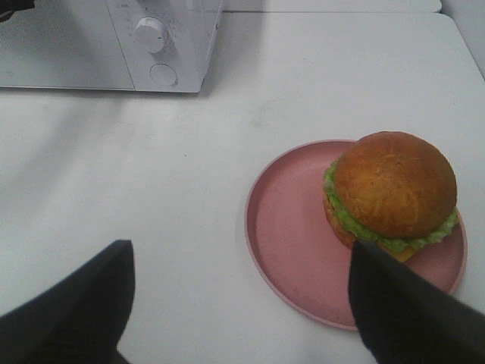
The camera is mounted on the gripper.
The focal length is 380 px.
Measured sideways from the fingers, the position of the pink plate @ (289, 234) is 5.2cm right.
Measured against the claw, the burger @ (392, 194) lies right.
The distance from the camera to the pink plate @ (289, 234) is 38.9cm.
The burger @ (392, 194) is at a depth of 30.8cm.
